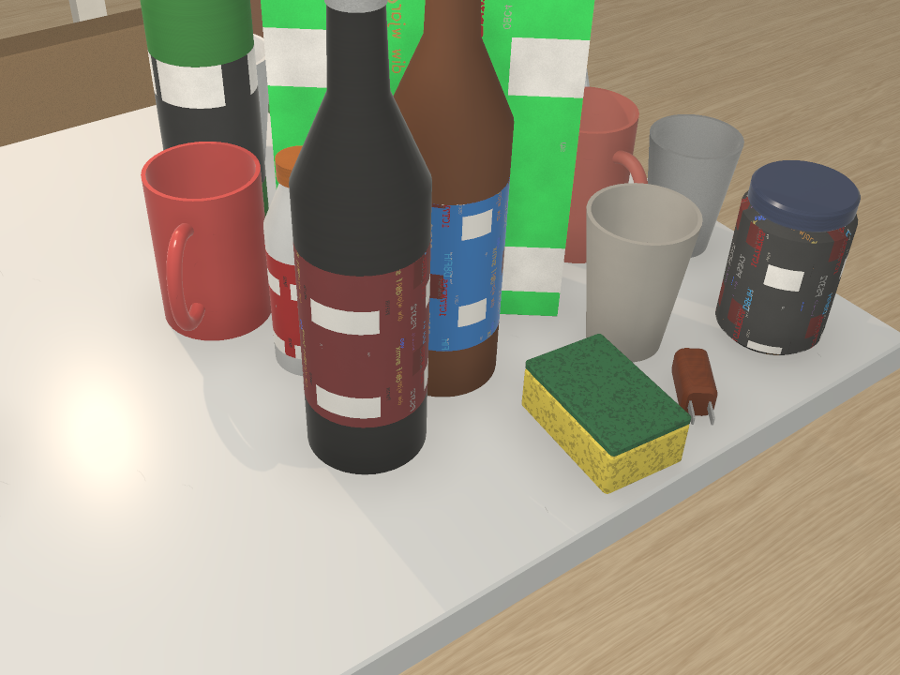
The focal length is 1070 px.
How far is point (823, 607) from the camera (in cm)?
169.3
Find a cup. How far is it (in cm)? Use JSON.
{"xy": [695, 172], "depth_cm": 79.1}
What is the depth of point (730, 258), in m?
0.748
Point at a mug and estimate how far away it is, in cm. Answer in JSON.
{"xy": [208, 238], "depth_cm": 70.1}
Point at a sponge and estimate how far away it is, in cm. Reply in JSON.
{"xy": [605, 412], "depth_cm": 65.1}
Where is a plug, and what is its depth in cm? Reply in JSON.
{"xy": [695, 382], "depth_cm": 69.6}
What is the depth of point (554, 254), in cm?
75.3
